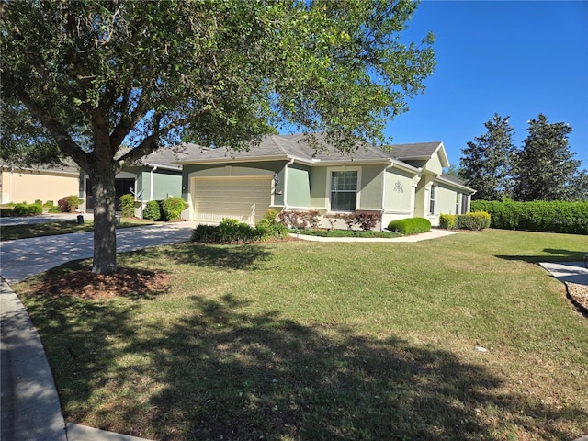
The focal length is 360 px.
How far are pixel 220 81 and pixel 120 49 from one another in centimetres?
144

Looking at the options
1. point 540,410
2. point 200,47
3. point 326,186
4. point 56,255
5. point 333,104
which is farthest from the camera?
point 326,186

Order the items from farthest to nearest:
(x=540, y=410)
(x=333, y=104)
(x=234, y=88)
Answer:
(x=333, y=104)
(x=234, y=88)
(x=540, y=410)

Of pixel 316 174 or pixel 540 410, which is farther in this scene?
pixel 316 174

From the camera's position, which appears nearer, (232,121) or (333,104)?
(232,121)

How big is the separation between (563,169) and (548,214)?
12339mm

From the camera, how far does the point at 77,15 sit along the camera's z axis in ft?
15.0

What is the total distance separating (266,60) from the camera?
15.7 ft

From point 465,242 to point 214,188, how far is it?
11.8 metres

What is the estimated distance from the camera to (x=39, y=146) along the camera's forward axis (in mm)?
9484

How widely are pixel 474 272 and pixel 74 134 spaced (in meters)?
11.1

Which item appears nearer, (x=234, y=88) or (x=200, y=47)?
(x=200, y=47)

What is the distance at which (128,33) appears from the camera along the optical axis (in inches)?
173

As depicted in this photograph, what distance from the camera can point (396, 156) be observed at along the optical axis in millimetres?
19297

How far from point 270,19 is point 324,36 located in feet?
3.01

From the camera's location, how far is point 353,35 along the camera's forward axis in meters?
7.29

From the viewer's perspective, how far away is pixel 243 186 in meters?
17.3

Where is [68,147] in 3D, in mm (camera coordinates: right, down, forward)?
(-3903, -1264, 6148)

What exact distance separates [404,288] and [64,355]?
522 cm

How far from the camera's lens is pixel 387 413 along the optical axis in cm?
278

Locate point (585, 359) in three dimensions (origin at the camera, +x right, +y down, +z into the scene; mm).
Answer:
(3141, 1499, 3826)

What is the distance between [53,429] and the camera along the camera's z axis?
2566 millimetres

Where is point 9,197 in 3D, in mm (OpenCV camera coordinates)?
(-21030, -1665, 26281)
